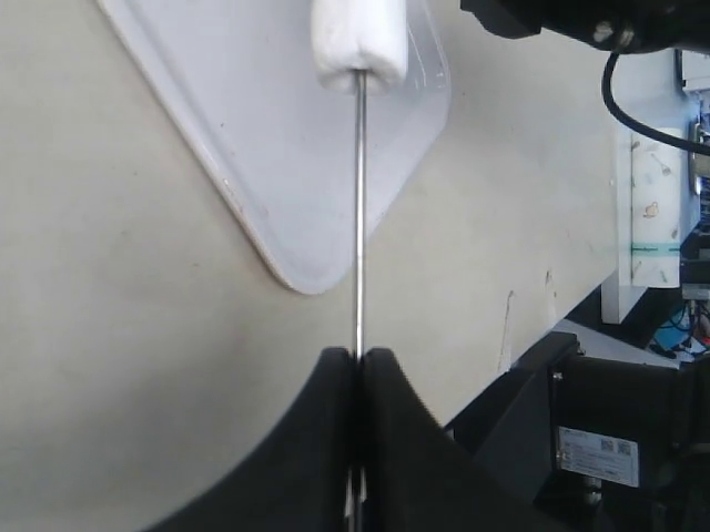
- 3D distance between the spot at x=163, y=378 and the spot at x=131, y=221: 5 cm
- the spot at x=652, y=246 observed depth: 82 cm
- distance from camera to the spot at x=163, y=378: 18 cm
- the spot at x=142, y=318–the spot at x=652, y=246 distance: 83 cm
